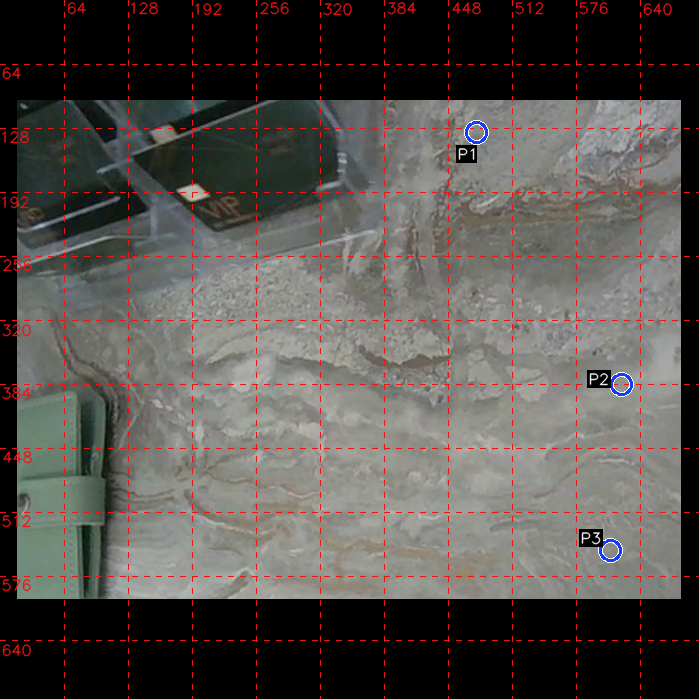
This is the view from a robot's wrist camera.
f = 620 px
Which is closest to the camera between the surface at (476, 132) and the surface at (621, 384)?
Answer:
surface at (621, 384)
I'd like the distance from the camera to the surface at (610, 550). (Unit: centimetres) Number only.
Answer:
18.8
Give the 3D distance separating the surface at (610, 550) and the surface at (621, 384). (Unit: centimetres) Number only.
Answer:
5.5
